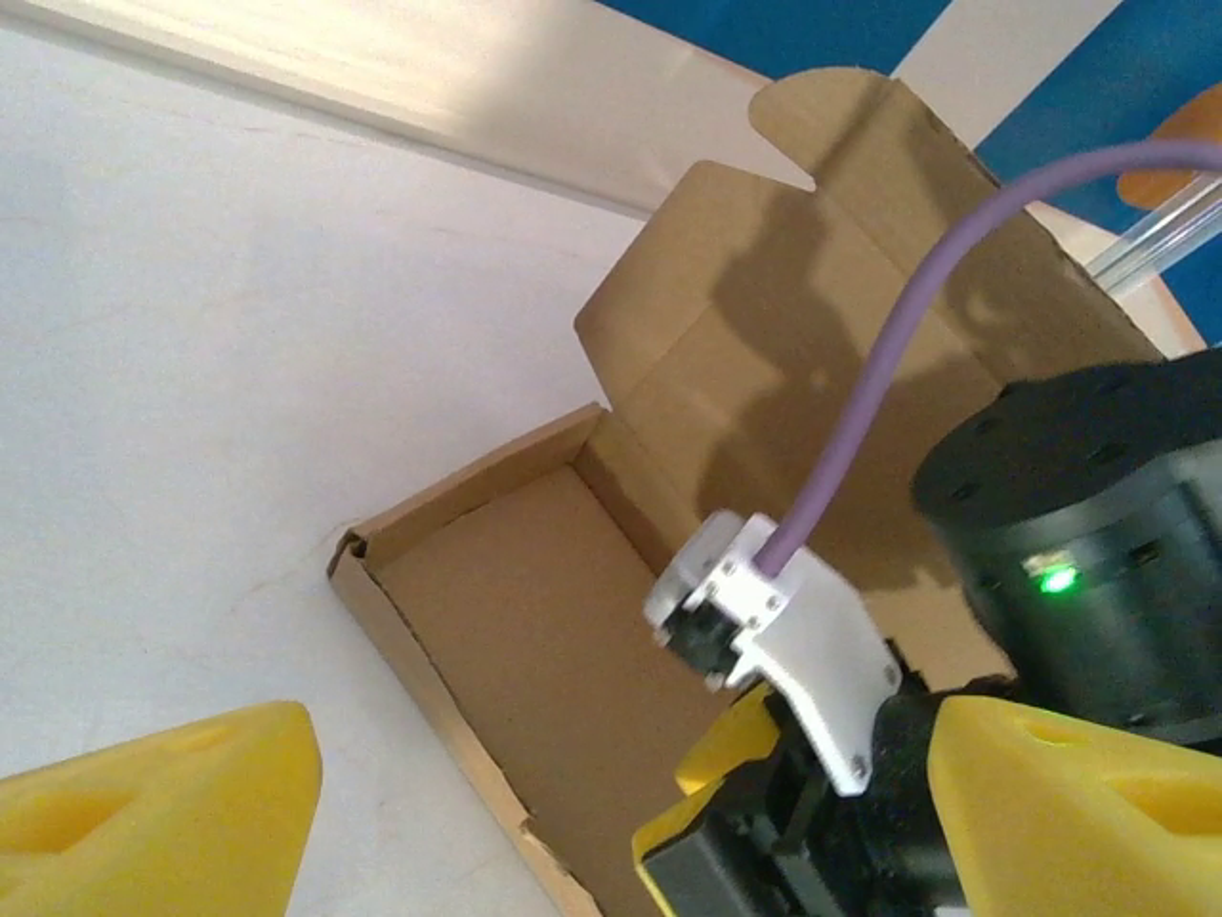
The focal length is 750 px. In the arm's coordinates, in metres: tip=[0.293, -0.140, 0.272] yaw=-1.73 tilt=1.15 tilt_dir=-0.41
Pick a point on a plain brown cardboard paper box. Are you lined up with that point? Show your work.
Plain brown cardboard paper box: pixel (518, 652)
Going straight down, the gripper lands: below the image
Error right in the image ≈ 0.077 m
Error up in the image ≈ 0.117 m
Image right, in the arm's axes = (cos(yaw), sin(yaw)) = (cos(-1.73), sin(-1.73)) = (-0.159, -0.987)
Image up, in the arm's axes = (-sin(yaw), cos(yaw)) = (0.987, -0.159)
Move = error right × image right + error up × image up = 0.077 × (-0.159, -0.987) + 0.117 × (0.987, -0.159) = (0.103, -0.095) m
New position = tip + move = (0.293, -0.140) + (0.103, -0.095) = (0.396, -0.235) m
Length of the move = √(0.103² + (-0.095)²) = 0.140 m
Lined up (within 0.02 m)? 0.140 ≥ 0.02, so no
